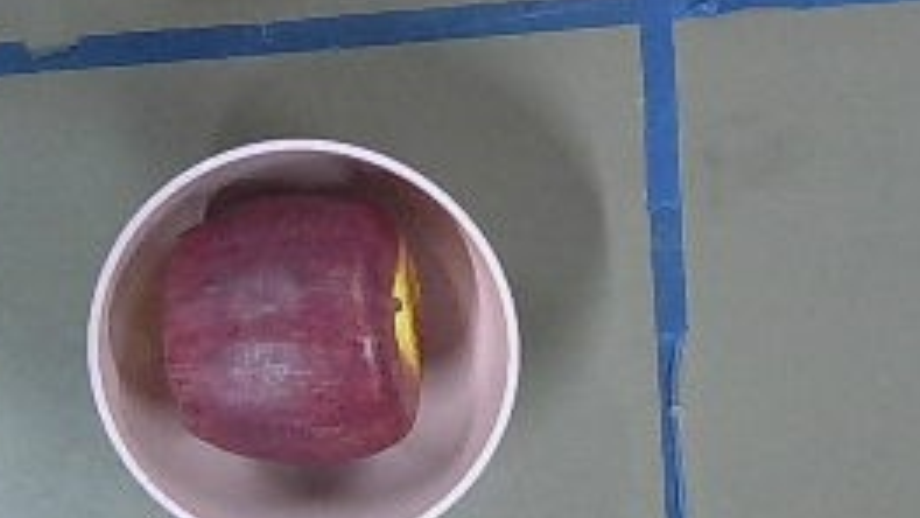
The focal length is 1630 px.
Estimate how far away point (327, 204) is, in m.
0.453
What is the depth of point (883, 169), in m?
0.493
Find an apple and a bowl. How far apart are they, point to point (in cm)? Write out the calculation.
Apple: at (292, 344), depth ≈ 43.6 cm
Bowl: at (309, 512), depth ≈ 47.2 cm
Offset across the image ≈ 5.2 cm
Depth offset = 47.2 − 43.6 = 3.6 cm
Distance = √(offset across the image² + depth offset²) = √(5.2² + 3.6²) = 6.3 cm
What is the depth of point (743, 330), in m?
0.502
